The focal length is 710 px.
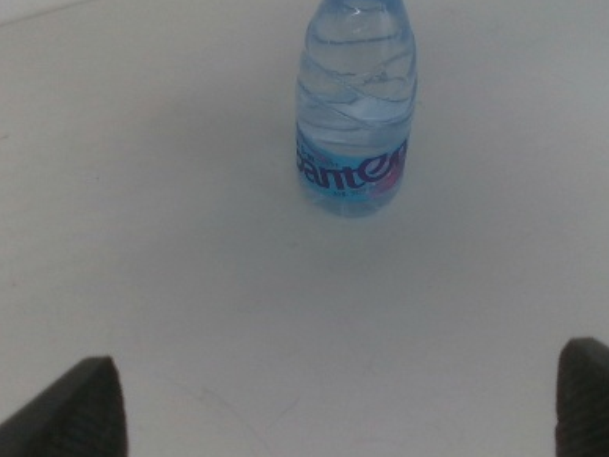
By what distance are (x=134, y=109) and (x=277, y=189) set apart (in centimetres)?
12.7

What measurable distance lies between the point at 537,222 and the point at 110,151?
0.906ft

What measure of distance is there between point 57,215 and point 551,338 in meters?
0.296

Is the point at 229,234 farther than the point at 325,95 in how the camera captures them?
Yes

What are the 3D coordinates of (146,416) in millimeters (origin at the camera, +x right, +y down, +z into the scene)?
(-78, 93, 357)

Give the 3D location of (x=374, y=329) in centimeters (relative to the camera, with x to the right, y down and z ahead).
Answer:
(3.8, 5.4, 38.3)

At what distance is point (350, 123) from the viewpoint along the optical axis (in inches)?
13.75

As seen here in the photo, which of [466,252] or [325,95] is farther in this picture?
[466,252]

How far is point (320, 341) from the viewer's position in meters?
0.380

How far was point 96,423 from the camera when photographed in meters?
0.107

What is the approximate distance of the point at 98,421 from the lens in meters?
0.107

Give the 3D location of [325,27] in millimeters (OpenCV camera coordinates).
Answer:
(10, -92, 322)

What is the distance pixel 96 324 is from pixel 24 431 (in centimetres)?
31.0

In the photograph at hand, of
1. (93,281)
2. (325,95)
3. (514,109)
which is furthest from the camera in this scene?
(514,109)

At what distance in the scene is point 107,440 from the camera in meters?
0.111

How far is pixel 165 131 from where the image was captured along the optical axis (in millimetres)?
484

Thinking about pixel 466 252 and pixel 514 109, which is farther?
pixel 514 109

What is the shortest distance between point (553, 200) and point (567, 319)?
0.085 meters

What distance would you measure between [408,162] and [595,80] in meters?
0.156

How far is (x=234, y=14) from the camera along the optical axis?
0.559m

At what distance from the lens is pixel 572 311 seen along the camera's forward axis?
38.4 centimetres

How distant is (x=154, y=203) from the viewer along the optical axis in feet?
1.456

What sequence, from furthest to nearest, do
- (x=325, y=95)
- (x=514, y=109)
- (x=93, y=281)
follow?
(x=514, y=109) > (x=93, y=281) > (x=325, y=95)
